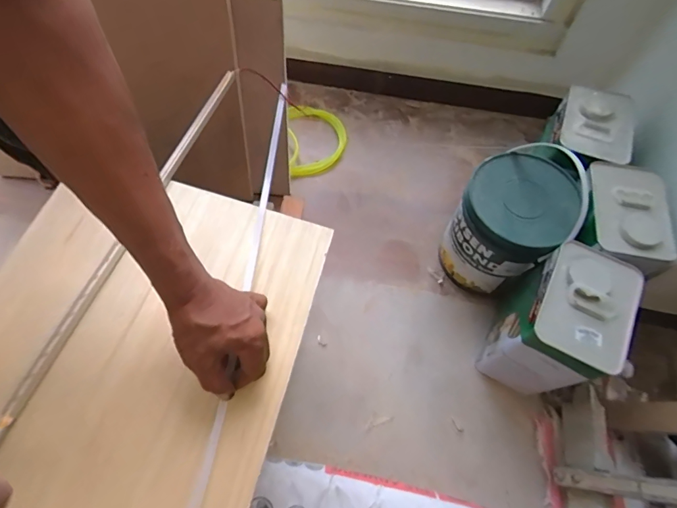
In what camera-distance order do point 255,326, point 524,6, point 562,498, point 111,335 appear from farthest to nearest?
1. point 524,6
2. point 562,498
3. point 111,335
4. point 255,326

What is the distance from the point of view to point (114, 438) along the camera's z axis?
397 mm

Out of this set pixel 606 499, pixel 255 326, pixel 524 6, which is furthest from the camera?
pixel 524 6

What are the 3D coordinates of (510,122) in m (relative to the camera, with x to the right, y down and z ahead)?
(0.415, -0.318, 0.967)

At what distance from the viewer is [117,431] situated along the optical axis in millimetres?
401

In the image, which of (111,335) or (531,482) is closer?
(111,335)

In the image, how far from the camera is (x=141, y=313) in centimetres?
45.2

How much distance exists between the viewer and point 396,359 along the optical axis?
27.33 inches

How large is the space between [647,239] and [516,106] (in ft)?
1.809

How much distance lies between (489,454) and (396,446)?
147 mm

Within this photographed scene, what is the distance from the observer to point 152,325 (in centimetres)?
44.9

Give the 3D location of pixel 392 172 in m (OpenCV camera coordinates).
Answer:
(0.122, -0.185, 0.903)

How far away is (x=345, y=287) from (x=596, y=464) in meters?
0.462

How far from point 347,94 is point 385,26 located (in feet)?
0.539

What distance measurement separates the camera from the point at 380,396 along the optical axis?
663mm

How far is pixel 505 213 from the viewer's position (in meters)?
0.599

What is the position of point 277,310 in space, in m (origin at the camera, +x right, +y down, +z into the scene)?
(-0.071, 0.067, 0.468)

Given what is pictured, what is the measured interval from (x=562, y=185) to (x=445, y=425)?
42.2 centimetres

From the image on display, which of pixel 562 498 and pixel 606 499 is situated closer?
pixel 606 499

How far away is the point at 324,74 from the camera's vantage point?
38.61 inches

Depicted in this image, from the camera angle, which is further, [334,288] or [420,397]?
[334,288]

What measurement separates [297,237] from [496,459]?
46.7 cm

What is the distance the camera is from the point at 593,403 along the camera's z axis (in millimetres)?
586
